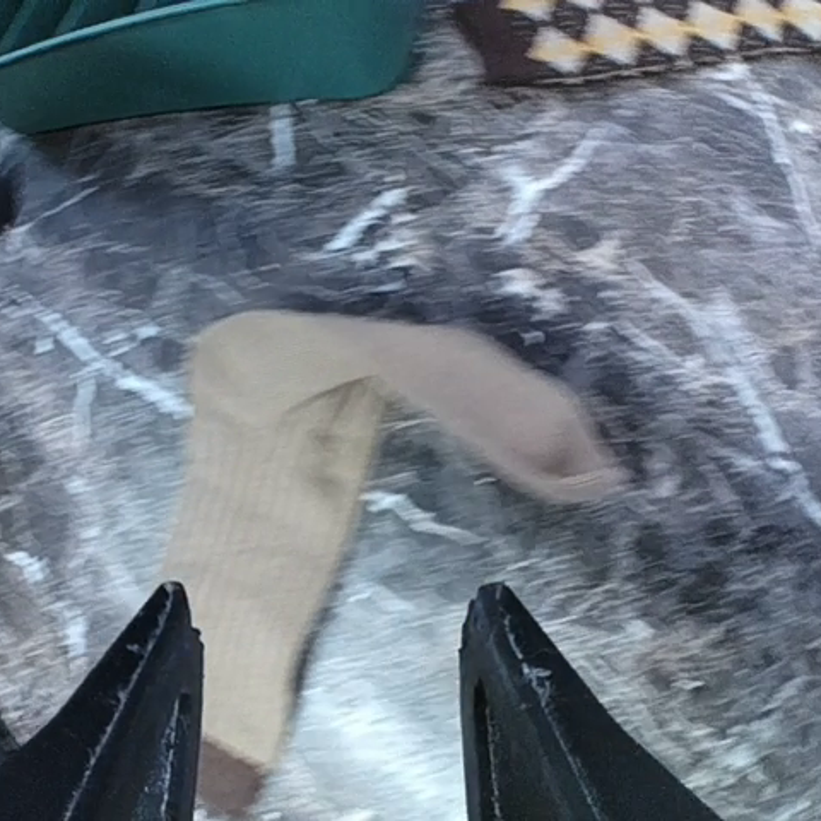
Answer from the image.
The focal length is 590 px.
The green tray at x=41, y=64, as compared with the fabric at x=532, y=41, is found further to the left in the image.
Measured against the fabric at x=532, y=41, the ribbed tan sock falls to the left in the image.
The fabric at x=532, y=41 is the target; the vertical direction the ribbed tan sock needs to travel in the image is up.
